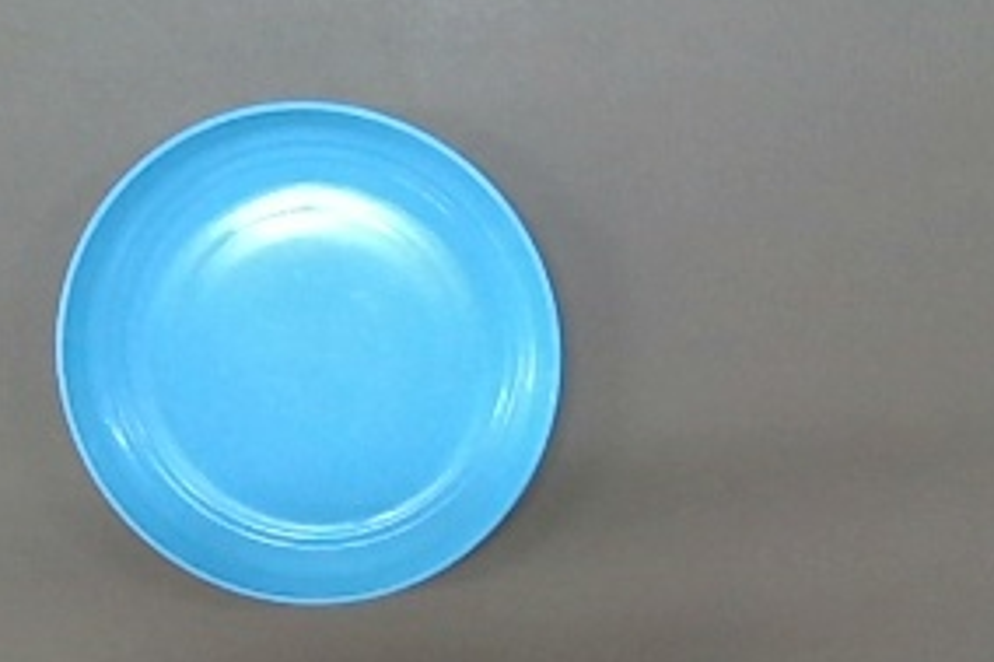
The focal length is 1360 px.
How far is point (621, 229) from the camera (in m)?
0.546
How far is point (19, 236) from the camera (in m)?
0.543
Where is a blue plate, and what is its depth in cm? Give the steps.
Pixel: (309, 345)
Endpoints: (57, 352), (558, 352)
Apparent size = 558 - 57 = 501 px
Physical size ≈ 19.6 cm
Distance from the camera = focal length × physical size / apparent size = 1360 × 19.6 / 501 = 53.2 cm
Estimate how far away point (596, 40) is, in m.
0.530
